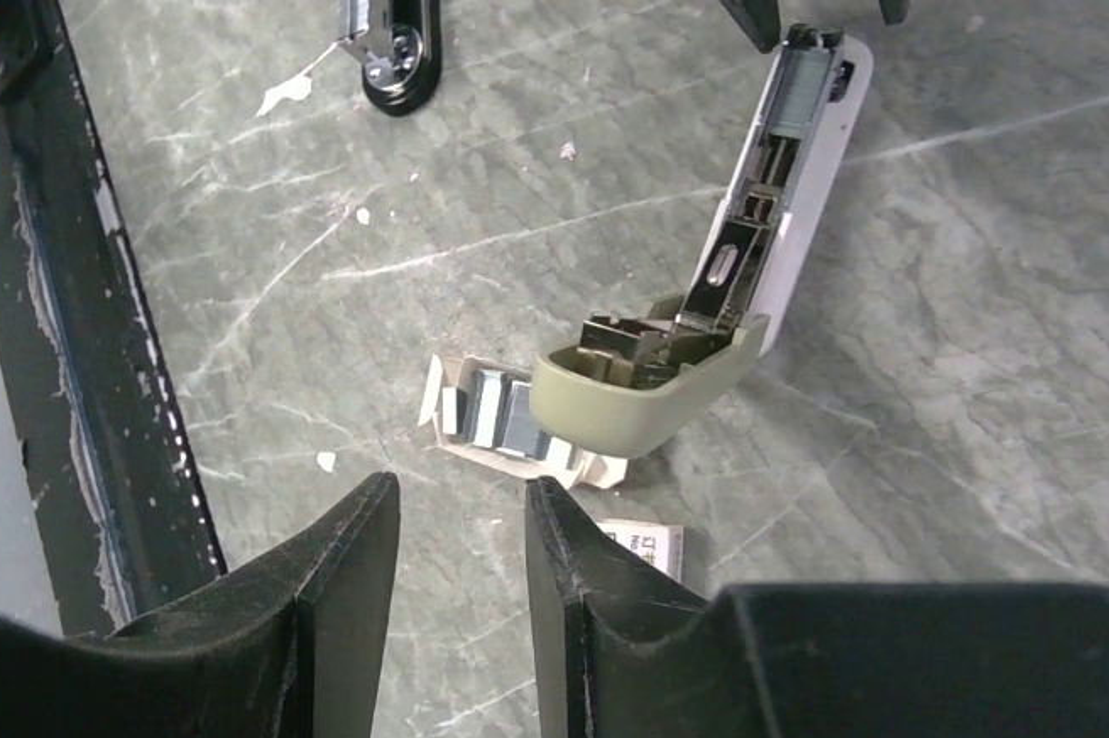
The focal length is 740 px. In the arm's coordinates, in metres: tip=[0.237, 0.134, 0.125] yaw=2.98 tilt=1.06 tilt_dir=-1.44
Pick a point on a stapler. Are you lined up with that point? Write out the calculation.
Stapler: at (387, 34)
Where the gripper would land if it went straight down: (631, 492)
Offset right in the image ≈ -0.092 m
Offset up in the image ≈ 0.187 m
Image right, in the arm's axes = (cos(yaw), sin(yaw)) = (cos(2.98), sin(2.98)) = (-0.987, 0.161)
Image up, in the arm's axes = (-sin(yaw), cos(yaw)) = (-0.161, -0.987)
Move = offset right × image right + offset up × image up = -0.092 × (-0.987, 0.161) + 0.187 × (-0.161, -0.987) = (0.061, -0.199) m
Target = tip + move = (0.237, 0.134) + (0.061, -0.199) = (0.298, -0.065) m
Length of the move = √(0.061² + (-0.199)²) = 0.208 m
Lined up (within 0.02 m)? 0.208 ≥ 0.02, so no
